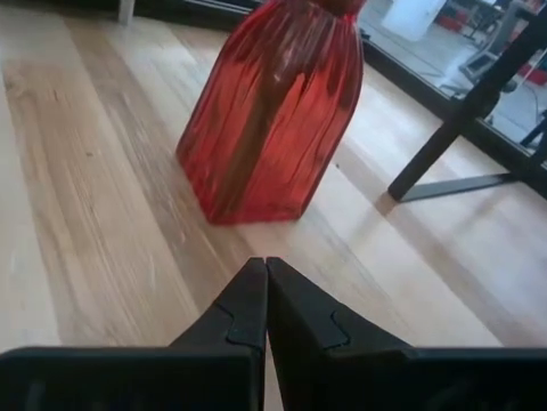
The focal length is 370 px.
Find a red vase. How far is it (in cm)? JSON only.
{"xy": [275, 109], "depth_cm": 13.8}
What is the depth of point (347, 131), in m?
0.28
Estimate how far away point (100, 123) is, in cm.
18.1
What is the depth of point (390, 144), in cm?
29.2
